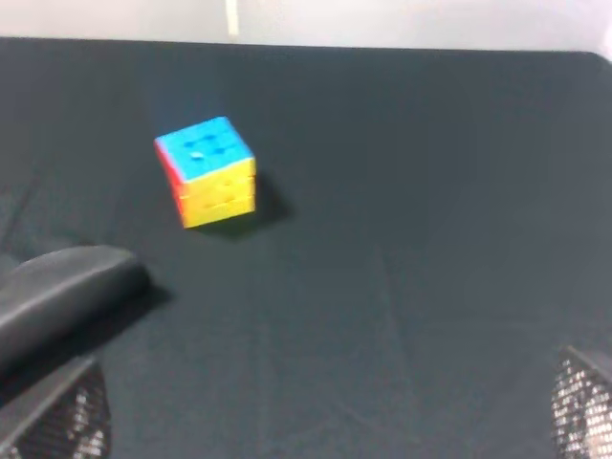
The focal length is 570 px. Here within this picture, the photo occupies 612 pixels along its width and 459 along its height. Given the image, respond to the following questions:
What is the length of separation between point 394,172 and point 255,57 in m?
0.234

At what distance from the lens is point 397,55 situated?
2.148 feet

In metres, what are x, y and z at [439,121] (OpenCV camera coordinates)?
(0.134, -0.110, 0.571)

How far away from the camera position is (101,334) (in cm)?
39.9

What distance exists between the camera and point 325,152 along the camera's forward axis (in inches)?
21.11

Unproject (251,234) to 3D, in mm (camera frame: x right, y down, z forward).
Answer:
(-42, 1, 464)

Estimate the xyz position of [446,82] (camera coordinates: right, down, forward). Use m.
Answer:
(0.152, -0.160, 0.617)

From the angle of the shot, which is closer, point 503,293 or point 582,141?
point 503,293

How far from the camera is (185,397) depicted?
1.209ft

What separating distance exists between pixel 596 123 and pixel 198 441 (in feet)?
1.552

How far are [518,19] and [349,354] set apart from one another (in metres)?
0.508

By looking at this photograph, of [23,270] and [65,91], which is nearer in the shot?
[23,270]

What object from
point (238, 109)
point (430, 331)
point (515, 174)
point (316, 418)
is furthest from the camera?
point (238, 109)

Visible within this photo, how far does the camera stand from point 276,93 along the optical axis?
1.969ft

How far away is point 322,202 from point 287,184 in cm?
3.8

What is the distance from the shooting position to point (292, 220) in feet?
1.560

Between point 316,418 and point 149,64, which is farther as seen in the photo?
point 149,64

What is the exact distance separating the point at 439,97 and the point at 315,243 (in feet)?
0.797

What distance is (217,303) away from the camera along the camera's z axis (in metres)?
0.418

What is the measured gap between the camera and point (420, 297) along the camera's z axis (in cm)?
42.3

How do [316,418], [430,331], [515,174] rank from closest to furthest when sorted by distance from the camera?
1. [316,418]
2. [430,331]
3. [515,174]

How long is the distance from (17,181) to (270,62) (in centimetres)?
29.2

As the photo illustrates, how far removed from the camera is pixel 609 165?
52.6cm
